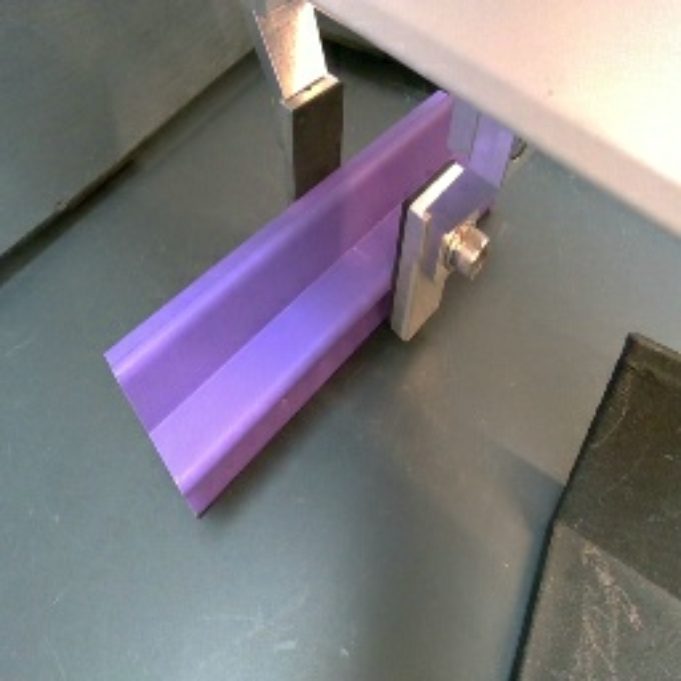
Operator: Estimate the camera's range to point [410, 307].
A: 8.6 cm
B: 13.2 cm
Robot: B
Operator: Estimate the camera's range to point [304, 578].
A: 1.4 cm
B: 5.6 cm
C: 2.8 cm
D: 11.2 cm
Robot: D
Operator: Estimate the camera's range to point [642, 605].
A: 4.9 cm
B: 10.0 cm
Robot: B
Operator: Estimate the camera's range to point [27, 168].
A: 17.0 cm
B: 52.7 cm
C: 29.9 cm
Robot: A
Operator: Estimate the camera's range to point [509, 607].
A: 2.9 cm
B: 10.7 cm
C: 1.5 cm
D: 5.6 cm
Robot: B
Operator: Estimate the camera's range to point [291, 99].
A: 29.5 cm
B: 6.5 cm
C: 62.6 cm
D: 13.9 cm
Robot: D
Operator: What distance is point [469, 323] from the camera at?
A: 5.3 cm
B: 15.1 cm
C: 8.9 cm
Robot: B
